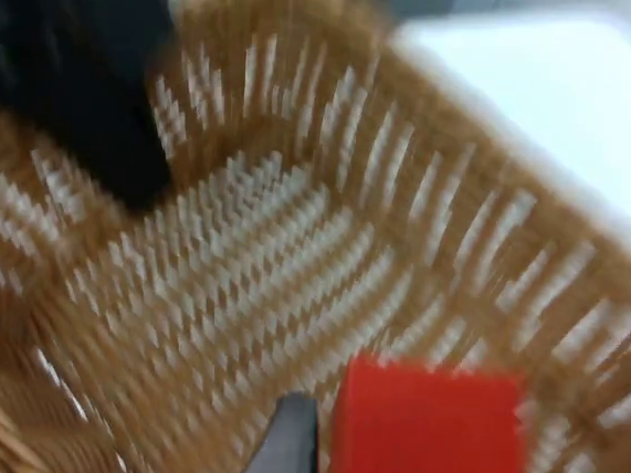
1. Which of the spot at pixel (x=305, y=406) and the spot at pixel (x=288, y=177) is at the greater distance from the camera? Reply in plain English.
Between the spot at pixel (x=305, y=406) and the spot at pixel (x=288, y=177), the object deeper in the scene is the spot at pixel (x=288, y=177).
2. Work out how far the spot at pixel (x=269, y=143) is from the spot at pixel (x=288, y=177). Use m. Reply in plain English.
The direct distance between the spot at pixel (x=269, y=143) and the spot at pixel (x=288, y=177) works out to 0.03 m.
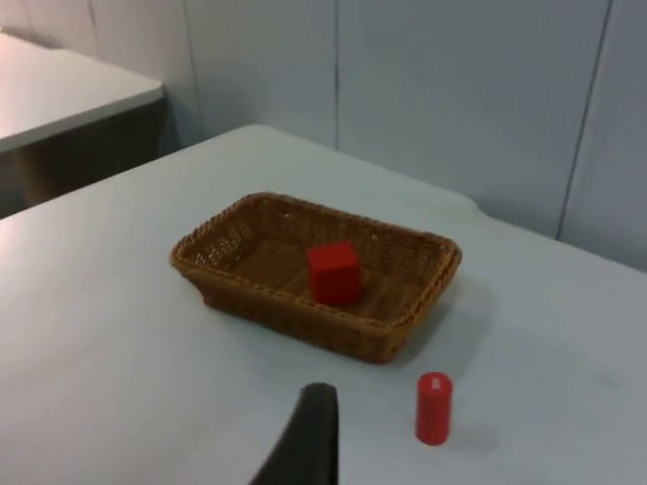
3. Which of the basket near (x=292, y=313) and the spot at pixel (x=236, y=185) is at the greater distance from the camera? Reply in plain English.
Between the basket near (x=292, y=313) and the spot at pixel (x=236, y=185), the object deeper in the scene is the spot at pixel (x=236, y=185).
4. Work out how far the basket near (x=292, y=313) is from the spot at pixel (x=221, y=147). Use m. Reply in plain English.
The direct distance between the basket near (x=292, y=313) and the spot at pixel (x=221, y=147) works out to 0.55 m.
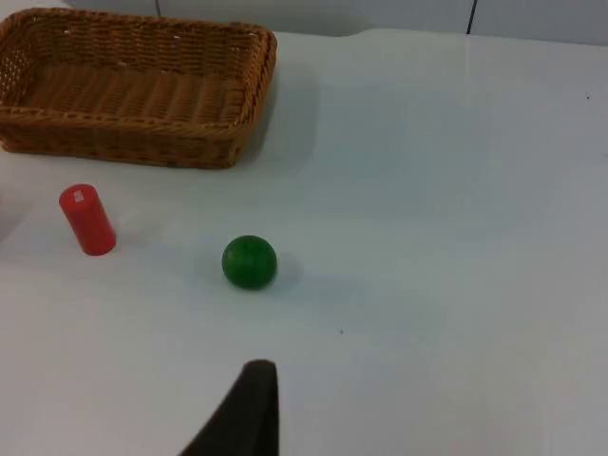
5. Which of the ball near (x=249, y=263) and the basket near (x=134, y=85) is at the greater distance from the camera? Reply in plain English.
Between the ball near (x=249, y=263) and the basket near (x=134, y=85), the object deeper in the scene is the basket.
6. Work out how far the cylinder near (x=88, y=221) is from the ball near (x=249, y=263). Use m. Reply in plain English.
The direct distance between the cylinder near (x=88, y=221) and the ball near (x=249, y=263) works out to 0.13 m.
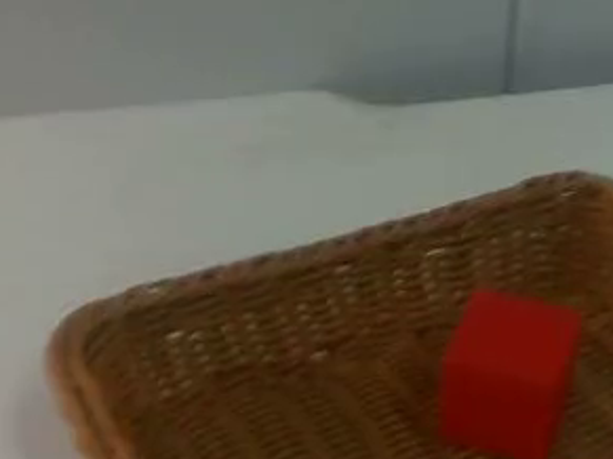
7. Which of the spot at pixel (x=392, y=310) and the cube near (x=510, y=377) is at the greater distance from the camera? Reply in plain English.
Between the spot at pixel (x=392, y=310) and the cube near (x=510, y=377), the object deeper in the scene is the spot at pixel (x=392, y=310).
8. Work out how far the cube near (x=510, y=377) is from the basket near (x=323, y=264). Use m. Reply in plain English.
The direct distance between the cube near (x=510, y=377) and the basket near (x=323, y=264) works out to 0.11 m.
